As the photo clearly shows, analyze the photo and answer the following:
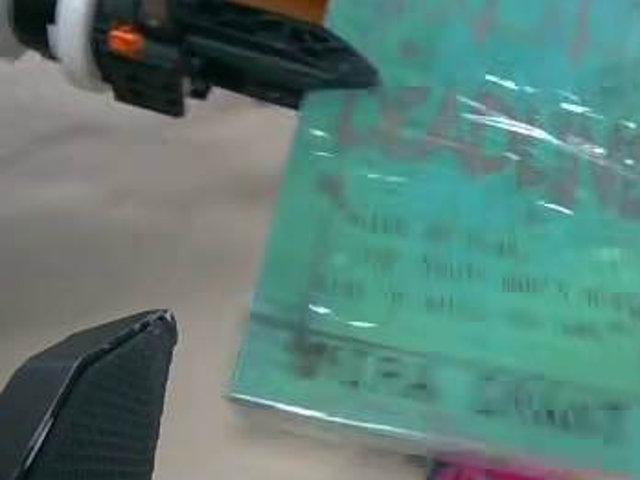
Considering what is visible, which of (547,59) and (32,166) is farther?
(32,166)

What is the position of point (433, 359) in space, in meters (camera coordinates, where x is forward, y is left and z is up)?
(0.226, -0.036, -0.038)

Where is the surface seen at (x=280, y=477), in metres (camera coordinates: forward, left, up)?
(0.253, 0.014, -0.084)

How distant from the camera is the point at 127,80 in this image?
286 millimetres

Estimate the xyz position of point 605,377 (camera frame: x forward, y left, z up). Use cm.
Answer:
(22.4, -9.1, -4.4)

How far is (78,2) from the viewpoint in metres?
0.271

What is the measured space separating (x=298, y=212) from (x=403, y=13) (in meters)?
0.094

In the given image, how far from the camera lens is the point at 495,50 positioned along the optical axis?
0.880ft

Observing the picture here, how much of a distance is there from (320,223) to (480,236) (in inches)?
2.12

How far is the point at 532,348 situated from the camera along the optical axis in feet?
0.745

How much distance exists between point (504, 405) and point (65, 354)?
0.555ft

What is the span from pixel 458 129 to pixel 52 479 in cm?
21.3

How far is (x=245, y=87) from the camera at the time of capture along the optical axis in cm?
28.1

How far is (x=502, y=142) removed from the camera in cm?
25.3

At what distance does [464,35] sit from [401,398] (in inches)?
5.48

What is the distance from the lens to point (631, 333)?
22.9 cm

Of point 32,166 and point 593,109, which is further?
point 32,166

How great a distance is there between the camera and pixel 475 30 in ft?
0.894

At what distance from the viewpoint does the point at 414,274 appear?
0.236 metres

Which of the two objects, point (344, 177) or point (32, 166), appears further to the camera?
point (32, 166)
